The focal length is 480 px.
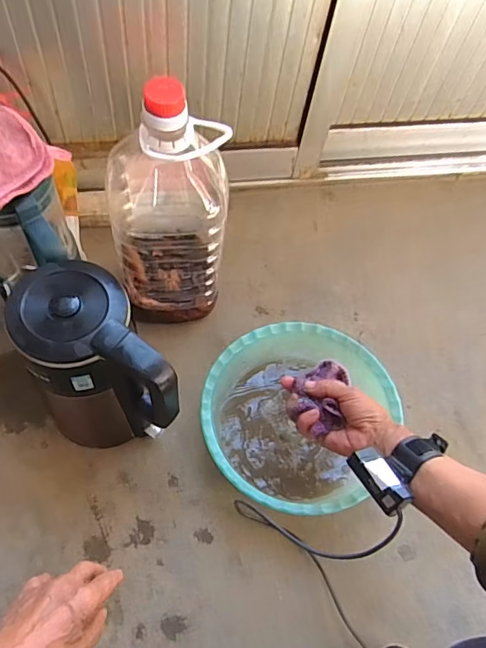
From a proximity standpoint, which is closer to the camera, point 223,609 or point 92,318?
point 92,318

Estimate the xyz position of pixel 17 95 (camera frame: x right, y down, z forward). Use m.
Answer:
(-0.328, -0.319, 0.739)

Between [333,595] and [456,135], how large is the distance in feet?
2.863

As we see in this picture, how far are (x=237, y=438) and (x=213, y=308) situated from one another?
0.737 ft

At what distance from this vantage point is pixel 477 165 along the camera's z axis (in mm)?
1071

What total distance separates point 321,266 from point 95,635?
0.694m

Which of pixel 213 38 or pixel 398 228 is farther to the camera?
pixel 398 228

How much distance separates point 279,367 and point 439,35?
0.591 meters

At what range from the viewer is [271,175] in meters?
0.968

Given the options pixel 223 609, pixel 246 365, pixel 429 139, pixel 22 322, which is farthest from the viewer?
pixel 429 139

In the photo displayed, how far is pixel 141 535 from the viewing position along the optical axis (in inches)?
24.05

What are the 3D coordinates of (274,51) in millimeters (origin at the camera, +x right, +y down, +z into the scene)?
(42, -387, 787)

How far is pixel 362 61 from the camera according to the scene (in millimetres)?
875

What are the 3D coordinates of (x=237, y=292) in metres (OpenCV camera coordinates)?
(-0.012, -0.045, 0.852)

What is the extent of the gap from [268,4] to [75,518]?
2.453 ft

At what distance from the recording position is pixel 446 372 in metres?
0.800

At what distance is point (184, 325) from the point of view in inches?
31.48

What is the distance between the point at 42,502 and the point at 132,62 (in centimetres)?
64.2

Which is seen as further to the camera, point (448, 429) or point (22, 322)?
point (448, 429)

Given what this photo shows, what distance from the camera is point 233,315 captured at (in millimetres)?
827

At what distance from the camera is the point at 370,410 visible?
21.45 inches

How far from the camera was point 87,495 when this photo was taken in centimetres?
63.4

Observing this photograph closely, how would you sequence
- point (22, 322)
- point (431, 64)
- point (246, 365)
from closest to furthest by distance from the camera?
point (22, 322), point (246, 365), point (431, 64)
